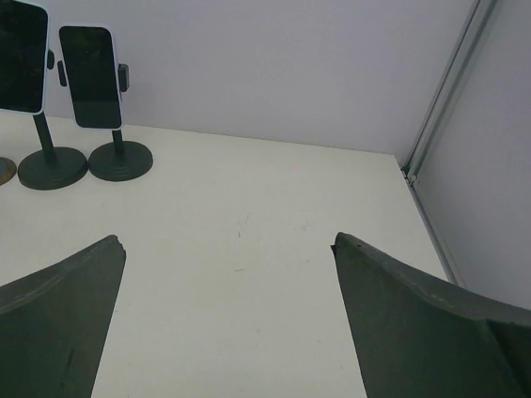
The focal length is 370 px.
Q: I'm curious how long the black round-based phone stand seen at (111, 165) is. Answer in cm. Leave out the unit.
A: 10.8
